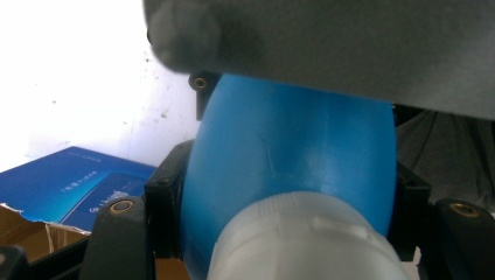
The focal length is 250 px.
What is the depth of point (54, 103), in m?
0.356
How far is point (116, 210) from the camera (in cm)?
7.0
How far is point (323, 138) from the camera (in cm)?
6.9
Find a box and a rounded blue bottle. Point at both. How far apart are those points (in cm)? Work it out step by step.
Box: at (55, 189), depth ~ 26.5 cm
Rounded blue bottle: at (290, 138), depth ~ 6.9 cm
Difference in the image plane ~ 22.1 cm
Depth difference = 26.5 - 6.9 = 19.6 cm
Straight-line distance = sqrt(difference in the image plane**2 + depth difference**2) = sqrt(22.1**2 + 19.6**2) = 29.5 cm
